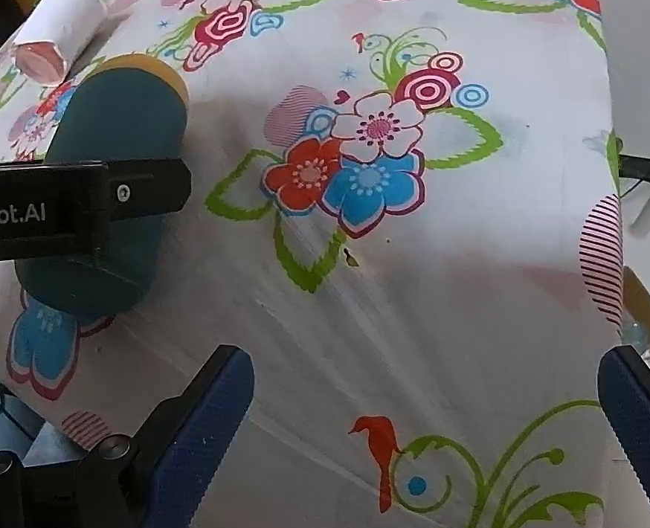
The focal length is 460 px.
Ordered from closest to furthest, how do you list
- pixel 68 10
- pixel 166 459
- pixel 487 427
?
pixel 166 459
pixel 487 427
pixel 68 10

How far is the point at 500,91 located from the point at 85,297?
200mm

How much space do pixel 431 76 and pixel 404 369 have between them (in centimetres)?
14.1

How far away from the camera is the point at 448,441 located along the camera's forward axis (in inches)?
5.09

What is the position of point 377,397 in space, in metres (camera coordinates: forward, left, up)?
(0.142, -0.016, -0.043)

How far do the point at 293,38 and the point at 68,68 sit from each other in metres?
0.211

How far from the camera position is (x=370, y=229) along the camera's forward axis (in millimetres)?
172

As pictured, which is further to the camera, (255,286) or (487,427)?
(255,286)

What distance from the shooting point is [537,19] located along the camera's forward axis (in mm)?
208

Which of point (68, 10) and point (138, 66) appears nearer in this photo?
point (138, 66)

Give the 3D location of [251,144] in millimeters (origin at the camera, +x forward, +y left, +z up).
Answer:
(213, 36, 56)

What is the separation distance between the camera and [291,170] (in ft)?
0.647

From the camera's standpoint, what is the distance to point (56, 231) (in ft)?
0.341

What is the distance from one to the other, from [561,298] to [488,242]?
0.033m

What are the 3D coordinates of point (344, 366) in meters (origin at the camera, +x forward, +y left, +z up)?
(0.150, -0.006, -0.034)

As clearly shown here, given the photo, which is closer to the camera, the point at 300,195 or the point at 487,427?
the point at 487,427

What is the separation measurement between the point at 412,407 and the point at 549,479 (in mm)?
49

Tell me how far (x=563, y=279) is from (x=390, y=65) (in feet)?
0.455

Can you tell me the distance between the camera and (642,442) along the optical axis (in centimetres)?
7.4

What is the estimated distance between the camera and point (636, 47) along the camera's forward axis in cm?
58.5

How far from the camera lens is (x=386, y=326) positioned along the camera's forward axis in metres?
0.153

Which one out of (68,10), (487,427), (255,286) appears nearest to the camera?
(487,427)

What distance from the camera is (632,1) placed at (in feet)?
1.695
